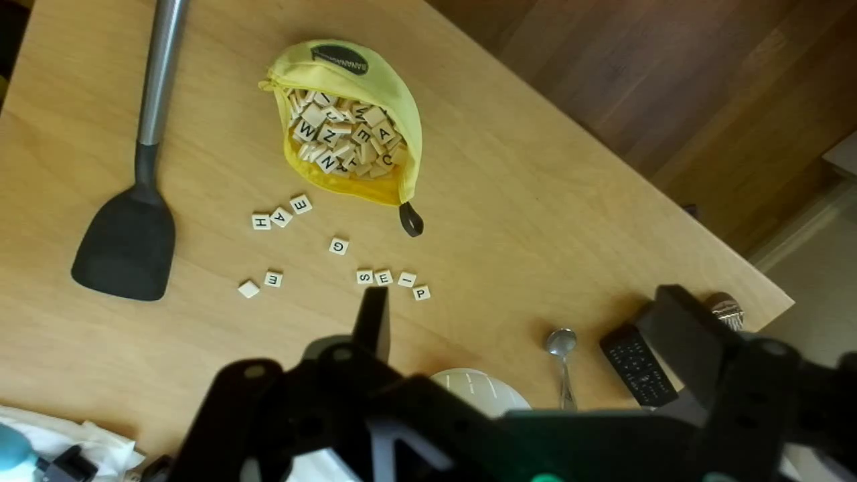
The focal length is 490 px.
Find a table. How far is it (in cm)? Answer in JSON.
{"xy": [535, 221], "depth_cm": 57.8}
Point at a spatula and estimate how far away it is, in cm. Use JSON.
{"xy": [125, 244], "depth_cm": 53.1}
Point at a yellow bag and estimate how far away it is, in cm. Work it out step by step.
Position in the image: (394, 91)
Edge pixels: (265, 77), (421, 157)
Size in pixels = √((421 − 265)² + (157 − 77)²) = 175 px
Actual size ≈ 15.6 cm
Distance = focal length × actual size / size in pixels = 490 × 15.6 / 175 = 43.7 cm
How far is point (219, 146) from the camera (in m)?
0.510
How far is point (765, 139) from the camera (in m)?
1.425
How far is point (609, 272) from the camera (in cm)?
62.2
